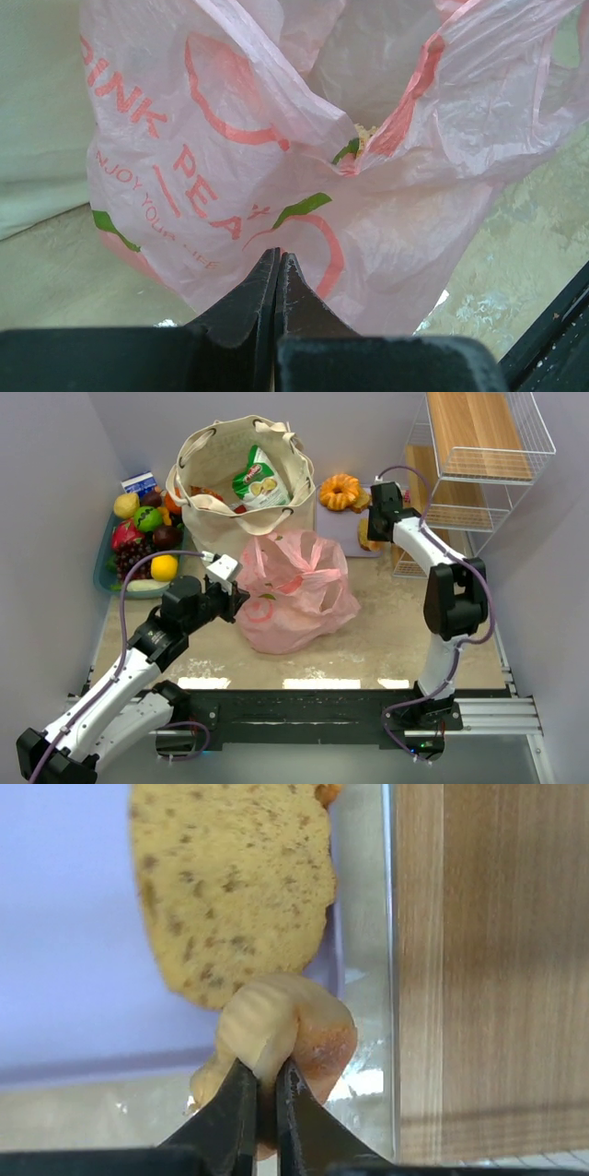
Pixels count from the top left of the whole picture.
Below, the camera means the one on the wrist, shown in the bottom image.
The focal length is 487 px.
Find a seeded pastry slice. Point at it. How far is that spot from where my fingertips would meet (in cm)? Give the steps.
Where the fingertips would meet: at (267, 1068), depth ≈ 14.9 cm
Seeded pastry slice: at (233, 854), depth ≈ 18.5 cm
Ahead = object depth - fingertip depth = 18.5 - 14.9 = 3.6 cm
Right of the fingertips ≈ -1.3 cm
Down from the fingertips ≈ -7.7 cm
Distance = √(ahead² + right² + down²) = √(3.6² + (-1.3)² + (-7.7)²) = 8.6 cm
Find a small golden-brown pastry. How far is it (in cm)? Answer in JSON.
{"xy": [294, 1024], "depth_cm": 13.7}
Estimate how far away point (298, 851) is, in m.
0.185
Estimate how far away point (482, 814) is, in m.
0.201
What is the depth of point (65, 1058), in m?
0.217
